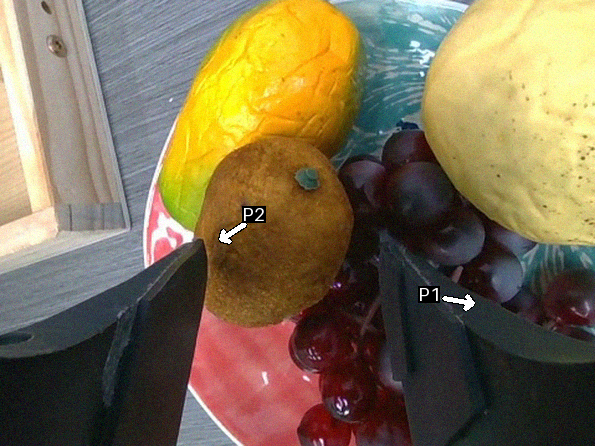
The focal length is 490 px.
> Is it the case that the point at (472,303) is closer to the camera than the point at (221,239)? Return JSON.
{"answer": true}
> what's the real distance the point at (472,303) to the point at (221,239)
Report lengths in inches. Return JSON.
{"answer_in": 2.9}
